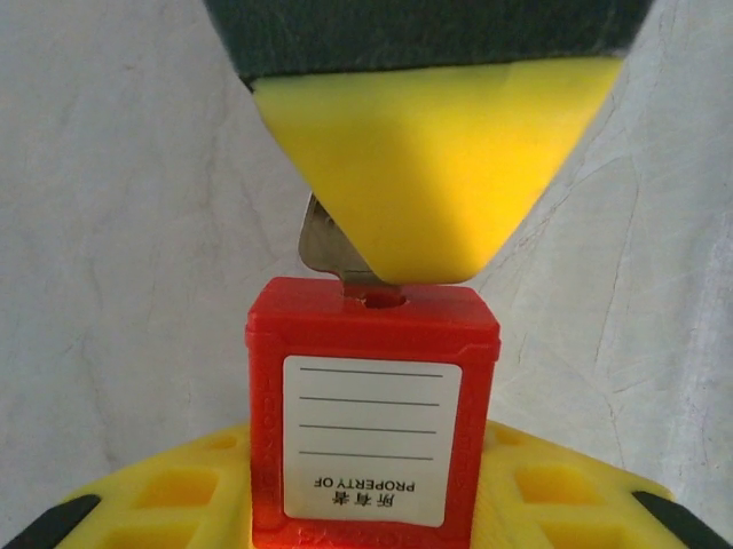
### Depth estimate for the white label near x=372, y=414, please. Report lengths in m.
Close to 0.068m.

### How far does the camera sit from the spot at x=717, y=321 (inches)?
I'd say 8.9in.

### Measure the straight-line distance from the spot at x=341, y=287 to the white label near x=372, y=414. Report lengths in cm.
Around 2.2cm, point to point.

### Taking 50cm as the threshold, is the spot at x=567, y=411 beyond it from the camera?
No.

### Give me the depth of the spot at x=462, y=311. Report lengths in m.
It's roughly 0.070m from the lens.

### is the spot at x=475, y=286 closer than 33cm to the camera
Yes.

